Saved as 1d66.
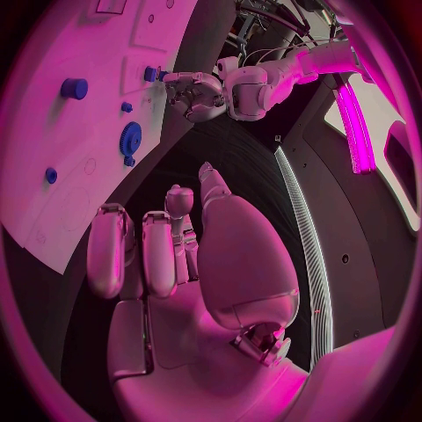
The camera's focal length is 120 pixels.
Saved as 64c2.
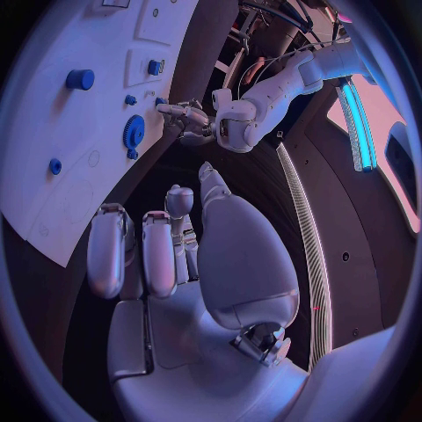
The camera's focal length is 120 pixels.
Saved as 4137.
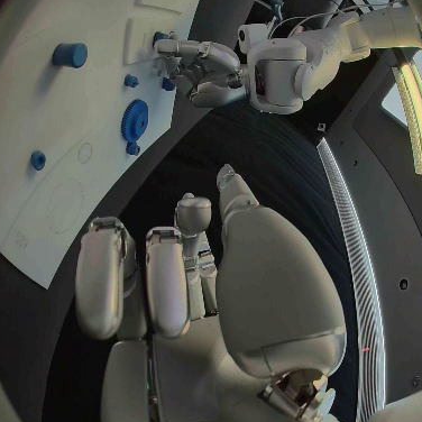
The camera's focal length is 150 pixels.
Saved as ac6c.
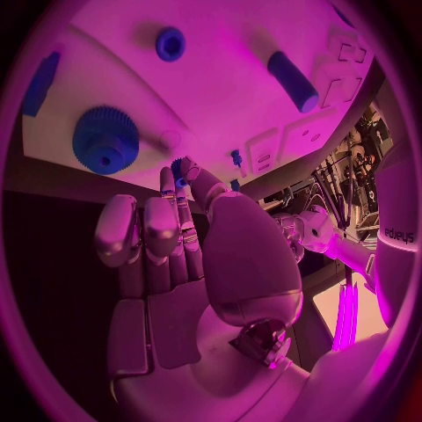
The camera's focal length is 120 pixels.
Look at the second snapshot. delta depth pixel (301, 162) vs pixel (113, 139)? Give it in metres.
Estimated 1.50 m.

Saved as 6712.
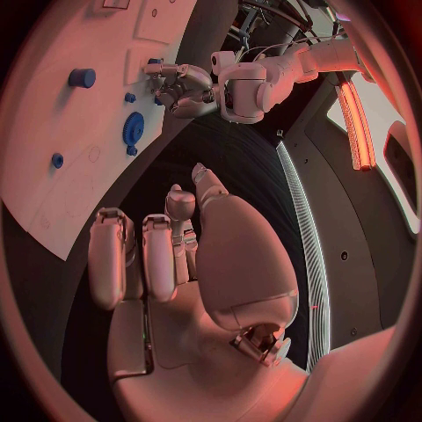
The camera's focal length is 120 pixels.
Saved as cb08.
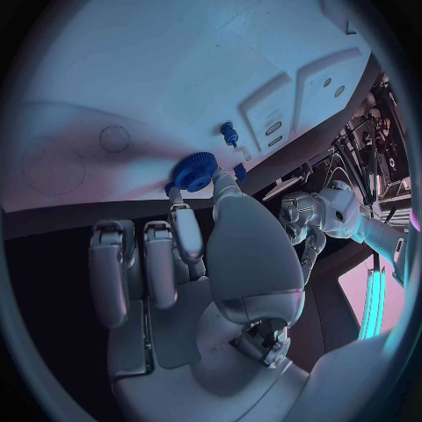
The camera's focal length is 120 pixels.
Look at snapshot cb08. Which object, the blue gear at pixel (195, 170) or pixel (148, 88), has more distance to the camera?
The blue gear at pixel (195, 170) is further away.

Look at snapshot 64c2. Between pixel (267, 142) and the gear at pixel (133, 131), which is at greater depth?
I think pixel (267, 142).

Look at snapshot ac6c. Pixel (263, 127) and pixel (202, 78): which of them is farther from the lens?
pixel (263, 127)

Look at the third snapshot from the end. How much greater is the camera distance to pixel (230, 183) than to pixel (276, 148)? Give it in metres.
That's about 0.10 m.

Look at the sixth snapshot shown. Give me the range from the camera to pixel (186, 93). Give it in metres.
Somewhere near 0.06 m.

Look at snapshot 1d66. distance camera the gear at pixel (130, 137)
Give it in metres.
That's 0.19 m.

